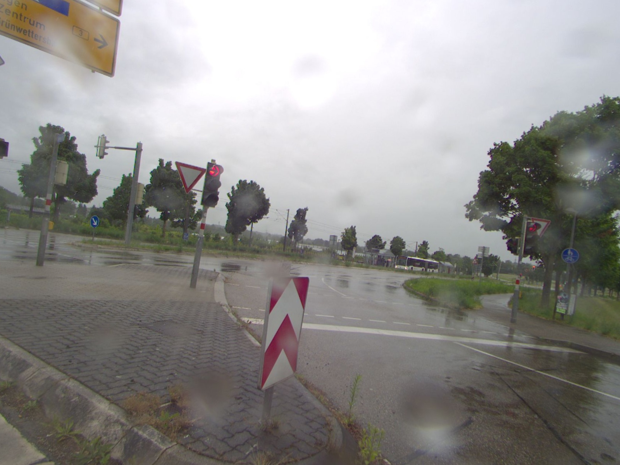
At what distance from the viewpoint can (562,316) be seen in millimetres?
15900

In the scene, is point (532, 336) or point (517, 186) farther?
point (517, 186)

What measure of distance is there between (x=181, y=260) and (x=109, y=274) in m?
12.2

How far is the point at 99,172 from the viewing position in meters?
38.5

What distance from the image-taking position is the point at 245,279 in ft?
47.8

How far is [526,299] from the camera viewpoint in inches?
884

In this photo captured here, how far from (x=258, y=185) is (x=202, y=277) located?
4008 cm

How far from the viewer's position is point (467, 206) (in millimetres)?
21545

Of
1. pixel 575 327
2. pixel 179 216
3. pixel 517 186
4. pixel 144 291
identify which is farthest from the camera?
pixel 179 216

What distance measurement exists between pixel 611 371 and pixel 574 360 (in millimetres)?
660

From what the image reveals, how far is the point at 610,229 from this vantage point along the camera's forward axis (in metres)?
23.9

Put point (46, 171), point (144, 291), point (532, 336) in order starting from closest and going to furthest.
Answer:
1. point (144, 291)
2. point (532, 336)
3. point (46, 171)

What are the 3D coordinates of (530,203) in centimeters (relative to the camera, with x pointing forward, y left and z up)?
(1687, -966, 123)

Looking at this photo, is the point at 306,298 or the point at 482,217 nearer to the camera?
the point at 306,298

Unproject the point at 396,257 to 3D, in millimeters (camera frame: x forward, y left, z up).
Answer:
(78231, -17773, -4874)

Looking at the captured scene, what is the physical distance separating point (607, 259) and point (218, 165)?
3355cm

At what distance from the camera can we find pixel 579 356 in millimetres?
8954

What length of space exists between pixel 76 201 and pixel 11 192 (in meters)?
35.5

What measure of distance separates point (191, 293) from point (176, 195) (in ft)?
118

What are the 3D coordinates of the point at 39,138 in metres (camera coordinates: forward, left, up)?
(37.48, 26.46, 8.78)

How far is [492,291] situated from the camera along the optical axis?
28676 mm

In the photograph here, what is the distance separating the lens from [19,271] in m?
8.84

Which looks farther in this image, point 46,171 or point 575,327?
point 46,171
